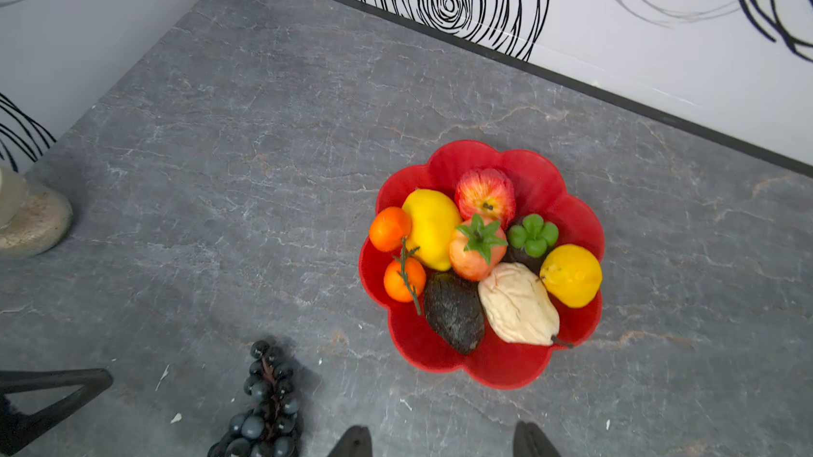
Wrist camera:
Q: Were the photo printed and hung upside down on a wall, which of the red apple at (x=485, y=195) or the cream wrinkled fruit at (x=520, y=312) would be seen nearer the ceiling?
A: the cream wrinkled fruit
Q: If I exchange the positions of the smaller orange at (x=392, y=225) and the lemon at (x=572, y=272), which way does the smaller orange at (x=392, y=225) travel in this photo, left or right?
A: right
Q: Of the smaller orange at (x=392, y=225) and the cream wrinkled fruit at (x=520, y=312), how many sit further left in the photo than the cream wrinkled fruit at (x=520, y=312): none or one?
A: one
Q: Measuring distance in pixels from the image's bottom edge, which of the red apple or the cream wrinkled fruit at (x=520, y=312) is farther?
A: the red apple
